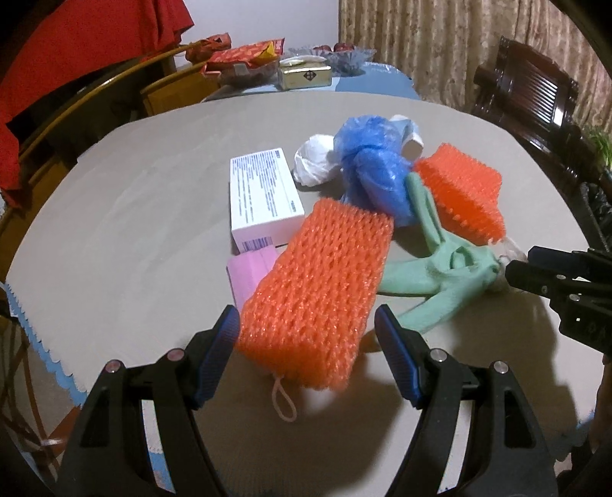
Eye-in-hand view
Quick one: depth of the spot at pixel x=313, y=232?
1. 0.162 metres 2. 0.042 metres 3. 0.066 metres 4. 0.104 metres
1. 0.162 metres
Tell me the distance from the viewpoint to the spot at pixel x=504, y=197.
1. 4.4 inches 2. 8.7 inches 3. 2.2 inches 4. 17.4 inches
2. 8.7 inches
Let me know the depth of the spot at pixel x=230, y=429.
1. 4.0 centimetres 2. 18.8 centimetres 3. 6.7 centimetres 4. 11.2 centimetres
4. 11.2 centimetres
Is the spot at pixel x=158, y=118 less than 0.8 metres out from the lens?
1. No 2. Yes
2. Yes
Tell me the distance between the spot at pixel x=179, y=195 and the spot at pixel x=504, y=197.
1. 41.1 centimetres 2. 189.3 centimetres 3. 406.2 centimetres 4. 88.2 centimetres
1. 41.1 centimetres
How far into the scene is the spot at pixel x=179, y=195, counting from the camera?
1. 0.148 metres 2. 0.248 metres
2. 0.248 metres
